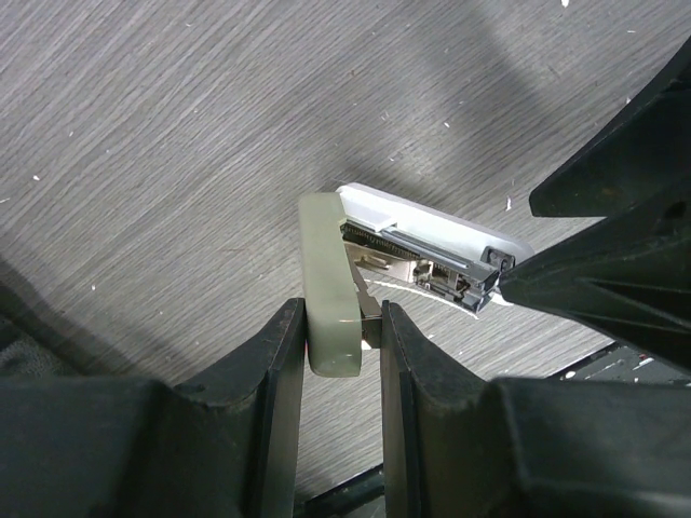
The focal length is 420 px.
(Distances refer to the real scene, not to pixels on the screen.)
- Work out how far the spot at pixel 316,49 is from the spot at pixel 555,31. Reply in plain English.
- About 12.2 centimetres, straight-line.
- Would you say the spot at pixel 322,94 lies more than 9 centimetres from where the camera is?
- Yes.
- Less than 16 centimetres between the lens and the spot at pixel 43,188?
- No.
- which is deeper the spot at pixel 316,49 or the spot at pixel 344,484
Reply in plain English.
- the spot at pixel 344,484
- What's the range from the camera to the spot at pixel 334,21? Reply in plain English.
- It's 21.5 centimetres away.
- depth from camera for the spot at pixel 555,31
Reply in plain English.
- 21.2 centimetres from the camera.
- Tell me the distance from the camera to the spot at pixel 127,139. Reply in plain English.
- Close to 23.9 centimetres.
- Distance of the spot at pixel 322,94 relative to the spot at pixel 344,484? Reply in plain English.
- Just about 26.8 centimetres.
